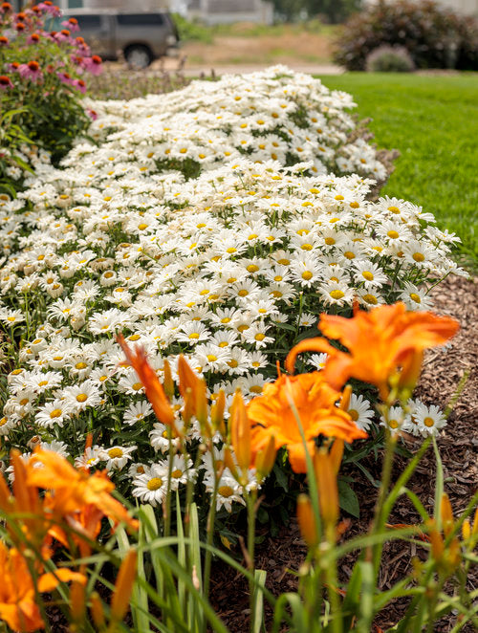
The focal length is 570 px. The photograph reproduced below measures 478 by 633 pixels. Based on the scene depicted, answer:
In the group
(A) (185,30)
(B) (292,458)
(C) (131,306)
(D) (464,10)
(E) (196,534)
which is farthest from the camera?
(A) (185,30)

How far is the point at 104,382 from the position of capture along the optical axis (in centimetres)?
216

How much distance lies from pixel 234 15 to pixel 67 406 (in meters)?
40.2

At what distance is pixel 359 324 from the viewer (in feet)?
3.08

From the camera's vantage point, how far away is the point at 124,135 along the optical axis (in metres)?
4.14

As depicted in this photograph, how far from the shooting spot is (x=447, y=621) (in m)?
1.79

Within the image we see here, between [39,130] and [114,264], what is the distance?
2486 millimetres

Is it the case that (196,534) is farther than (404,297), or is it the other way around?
(404,297)

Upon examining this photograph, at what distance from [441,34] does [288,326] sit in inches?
707

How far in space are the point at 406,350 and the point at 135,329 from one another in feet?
5.44

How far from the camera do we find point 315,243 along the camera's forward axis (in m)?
2.33

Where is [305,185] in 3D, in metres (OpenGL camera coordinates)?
(0.32, 0.63, -2.75)

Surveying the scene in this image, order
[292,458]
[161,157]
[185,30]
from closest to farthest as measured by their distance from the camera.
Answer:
[292,458]
[161,157]
[185,30]

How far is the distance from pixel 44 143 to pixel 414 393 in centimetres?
379

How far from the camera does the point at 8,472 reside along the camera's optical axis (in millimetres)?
2098

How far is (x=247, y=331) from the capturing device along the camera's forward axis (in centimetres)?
210

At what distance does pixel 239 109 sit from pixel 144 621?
3.68 m

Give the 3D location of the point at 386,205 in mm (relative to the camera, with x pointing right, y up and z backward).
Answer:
(658, 496, -2539)

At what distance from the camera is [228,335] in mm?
2113

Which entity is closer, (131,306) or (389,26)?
(131,306)

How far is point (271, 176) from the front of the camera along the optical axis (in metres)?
2.94

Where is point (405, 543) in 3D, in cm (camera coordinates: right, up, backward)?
(61, -83, -208)

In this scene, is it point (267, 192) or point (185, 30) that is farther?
point (185, 30)
